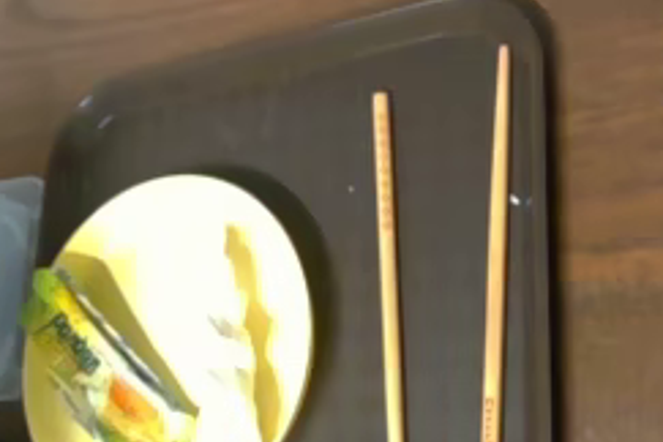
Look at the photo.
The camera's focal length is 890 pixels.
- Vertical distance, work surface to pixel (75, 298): 0.026 m
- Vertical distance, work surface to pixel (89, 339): 0.020 m
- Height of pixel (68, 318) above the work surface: 0.025 m
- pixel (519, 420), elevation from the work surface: 0.000 m
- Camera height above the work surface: 0.376 m
